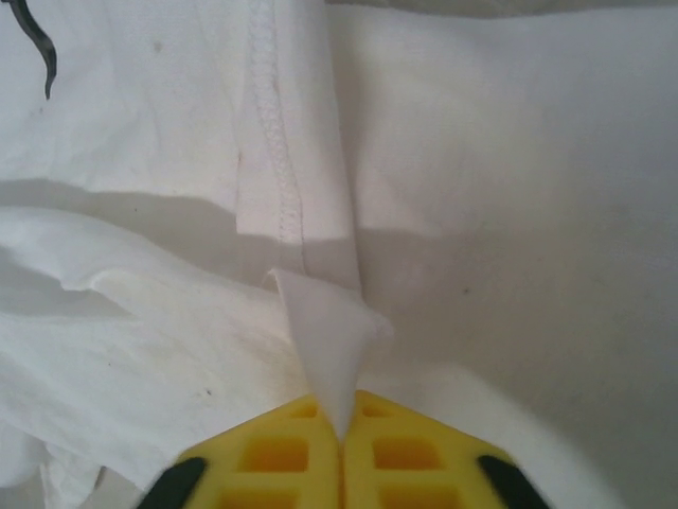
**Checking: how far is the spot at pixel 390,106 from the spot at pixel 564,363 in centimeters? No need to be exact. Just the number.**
7

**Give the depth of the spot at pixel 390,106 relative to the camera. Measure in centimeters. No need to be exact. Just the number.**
10

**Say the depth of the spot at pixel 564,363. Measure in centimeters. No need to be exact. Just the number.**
10

